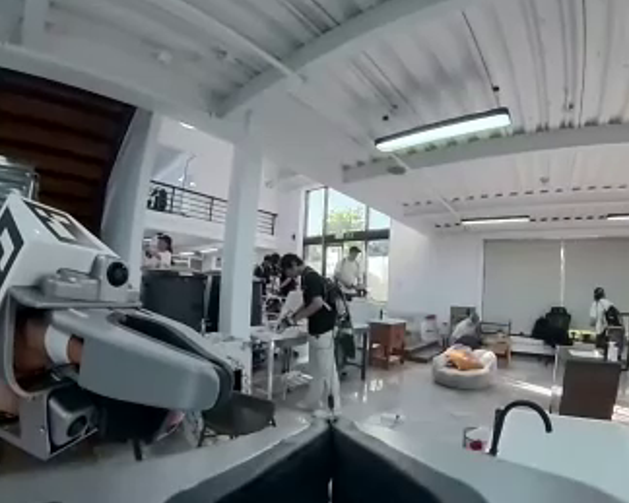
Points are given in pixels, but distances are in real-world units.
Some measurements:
point-to-point distance the point at (x=441, y=327)–the point at (x=233, y=136) = 15.7 ft
estimated depth of the point at (x=404, y=49) = 6.1 ft
the point at (x=131, y=447) depth value = 5.6 ft
